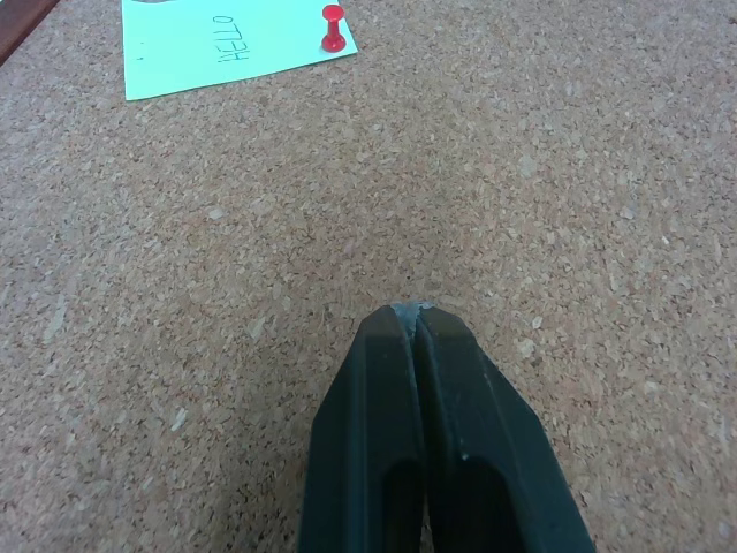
[INFO] Euclidean distance the red pin at (335, 27) to the green note at (220, 52) (mm): 42
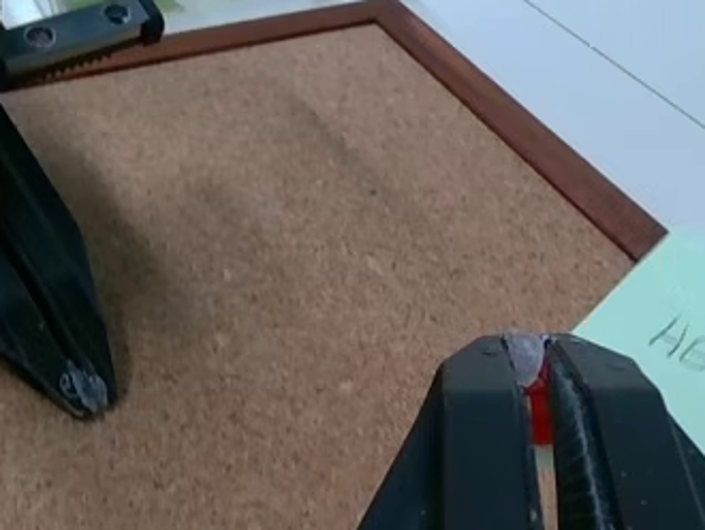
[INFO] Euclidean distance pixel (255, 5) to pixel (317, 409) (mm): 241
